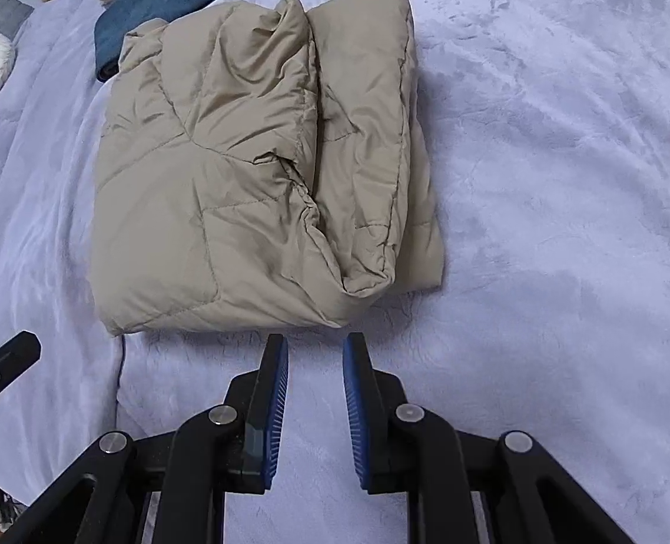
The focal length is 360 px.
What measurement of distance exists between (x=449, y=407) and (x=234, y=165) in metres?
0.21

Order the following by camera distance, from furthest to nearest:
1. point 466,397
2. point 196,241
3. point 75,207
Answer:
1. point 75,207
2. point 466,397
3. point 196,241

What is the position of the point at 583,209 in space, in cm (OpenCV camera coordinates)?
(19.2, -4.5, 22.8)

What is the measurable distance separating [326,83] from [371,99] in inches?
1.43

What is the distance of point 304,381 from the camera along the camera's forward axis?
267mm

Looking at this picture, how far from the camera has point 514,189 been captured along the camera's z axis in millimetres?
249

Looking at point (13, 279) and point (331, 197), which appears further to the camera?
point (13, 279)

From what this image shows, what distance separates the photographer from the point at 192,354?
0.31 m

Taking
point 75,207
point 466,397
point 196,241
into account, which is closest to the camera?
point 196,241

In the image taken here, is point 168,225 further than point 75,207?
No

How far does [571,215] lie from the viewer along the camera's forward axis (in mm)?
231

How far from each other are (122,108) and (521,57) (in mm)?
371

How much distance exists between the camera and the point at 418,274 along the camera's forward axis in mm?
223

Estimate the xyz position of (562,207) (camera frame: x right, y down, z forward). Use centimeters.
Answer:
(17.4, -4.7, 23.5)

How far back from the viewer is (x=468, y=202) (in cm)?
25.6

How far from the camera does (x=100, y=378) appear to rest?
0.34 metres

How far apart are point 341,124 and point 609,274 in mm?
218

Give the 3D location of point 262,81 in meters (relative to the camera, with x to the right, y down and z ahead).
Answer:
(-0.047, -0.126, 0.214)

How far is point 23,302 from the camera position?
39.1 cm

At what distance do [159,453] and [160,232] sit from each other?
166mm

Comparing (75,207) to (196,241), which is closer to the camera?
(196,241)

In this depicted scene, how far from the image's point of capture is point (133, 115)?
0.825 ft

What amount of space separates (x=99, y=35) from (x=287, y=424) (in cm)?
75.5
